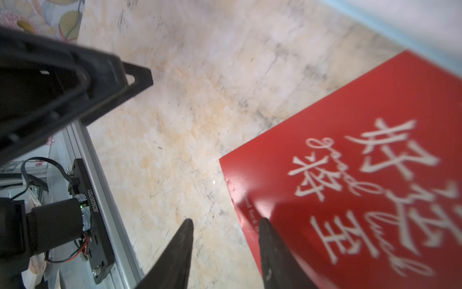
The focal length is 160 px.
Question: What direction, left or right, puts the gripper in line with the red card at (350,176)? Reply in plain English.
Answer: For the red card at (350,176), it's right.

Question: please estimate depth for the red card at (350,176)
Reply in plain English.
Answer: About 3.2 inches from the camera.

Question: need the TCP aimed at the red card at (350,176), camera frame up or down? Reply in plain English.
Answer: The answer is up.

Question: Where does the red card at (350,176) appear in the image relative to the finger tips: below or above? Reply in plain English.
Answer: In the image, the red card at (350,176) is above the finger tips.

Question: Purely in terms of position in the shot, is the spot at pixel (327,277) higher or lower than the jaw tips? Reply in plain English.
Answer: The spot at pixel (327,277) is lower in the shot.

